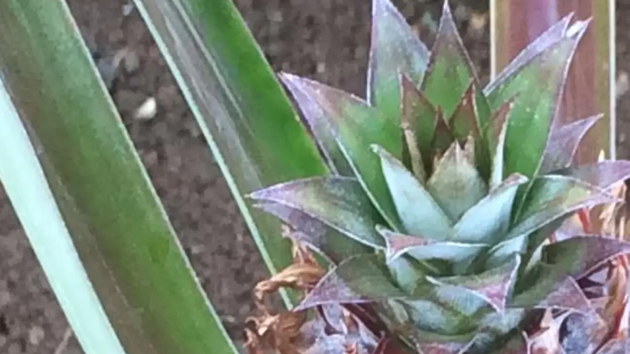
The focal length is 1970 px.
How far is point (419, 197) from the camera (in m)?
0.376
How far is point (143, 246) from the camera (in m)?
0.451
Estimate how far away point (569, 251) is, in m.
0.384
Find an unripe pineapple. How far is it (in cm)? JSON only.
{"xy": [474, 349], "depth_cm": 39.0}
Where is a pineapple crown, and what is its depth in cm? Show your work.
Pixel: (450, 189)
Endpoints: (283, 78), (584, 308)
Size in pixels = √((584 − 283)² + (308 − 78)²) = 379 px
True size ≈ 7.3 cm
Distance = focal length × true size / size in pixels = 1970 × 7.3 / 379 = 37.9 cm
